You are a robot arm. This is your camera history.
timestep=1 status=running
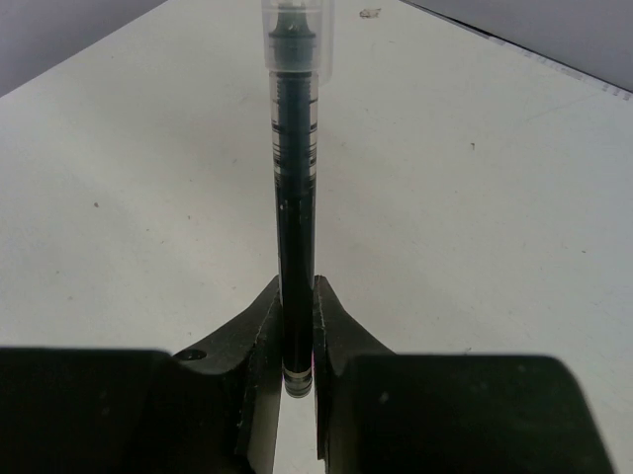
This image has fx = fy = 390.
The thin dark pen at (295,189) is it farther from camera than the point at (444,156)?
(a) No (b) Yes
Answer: a
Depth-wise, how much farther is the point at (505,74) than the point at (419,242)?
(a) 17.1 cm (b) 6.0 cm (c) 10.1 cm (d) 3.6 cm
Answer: c
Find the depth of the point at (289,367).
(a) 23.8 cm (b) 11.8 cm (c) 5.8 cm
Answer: b
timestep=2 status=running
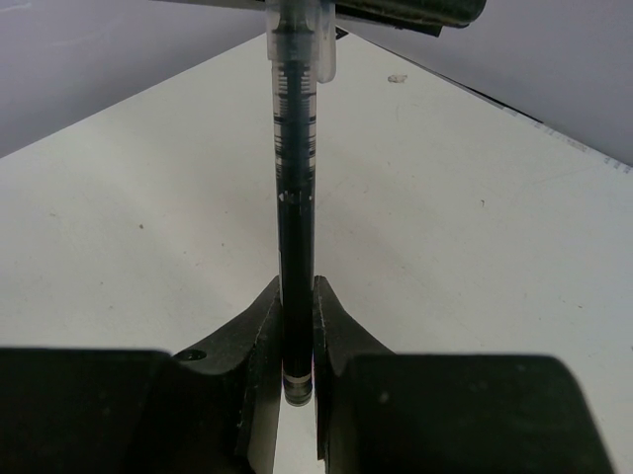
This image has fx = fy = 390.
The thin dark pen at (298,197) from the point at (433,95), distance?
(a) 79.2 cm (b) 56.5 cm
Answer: b
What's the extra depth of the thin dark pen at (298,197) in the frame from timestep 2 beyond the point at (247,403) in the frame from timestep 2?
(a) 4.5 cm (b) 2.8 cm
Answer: b
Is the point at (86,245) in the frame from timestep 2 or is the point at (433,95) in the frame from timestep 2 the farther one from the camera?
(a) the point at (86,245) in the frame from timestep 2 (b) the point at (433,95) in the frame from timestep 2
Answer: b
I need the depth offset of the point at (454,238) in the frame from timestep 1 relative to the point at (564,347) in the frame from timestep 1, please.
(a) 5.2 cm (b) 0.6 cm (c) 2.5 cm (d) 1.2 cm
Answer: a
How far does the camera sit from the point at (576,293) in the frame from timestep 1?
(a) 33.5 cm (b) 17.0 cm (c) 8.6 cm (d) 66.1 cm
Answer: a
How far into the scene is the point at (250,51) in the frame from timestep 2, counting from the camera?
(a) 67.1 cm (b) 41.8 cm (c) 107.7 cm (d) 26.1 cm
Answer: a
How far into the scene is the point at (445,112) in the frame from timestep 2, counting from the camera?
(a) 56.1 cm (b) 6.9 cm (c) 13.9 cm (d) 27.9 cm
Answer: a
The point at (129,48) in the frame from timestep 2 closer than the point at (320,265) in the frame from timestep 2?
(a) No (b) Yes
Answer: a
